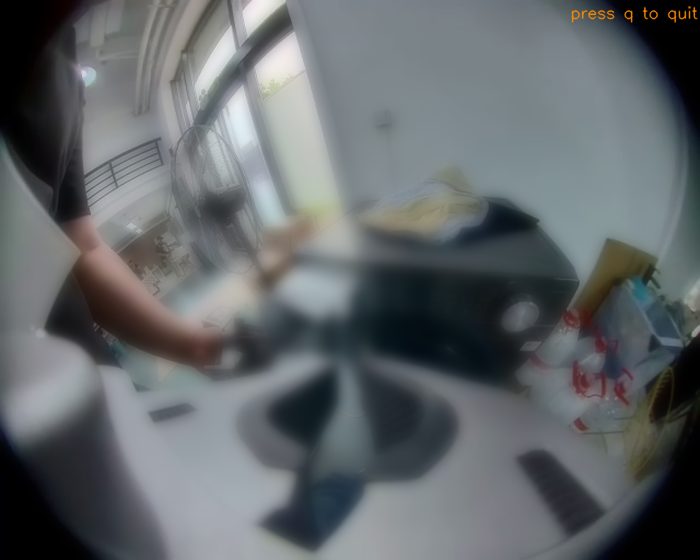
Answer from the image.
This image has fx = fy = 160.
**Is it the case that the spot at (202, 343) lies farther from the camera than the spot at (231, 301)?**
Nope.

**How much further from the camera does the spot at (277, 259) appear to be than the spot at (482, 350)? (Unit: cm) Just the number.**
110.4

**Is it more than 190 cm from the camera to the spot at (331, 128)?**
Nope.

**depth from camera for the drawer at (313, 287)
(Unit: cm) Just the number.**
33.4

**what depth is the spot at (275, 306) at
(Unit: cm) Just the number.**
32.4

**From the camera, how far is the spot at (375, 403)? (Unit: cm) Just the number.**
8.5

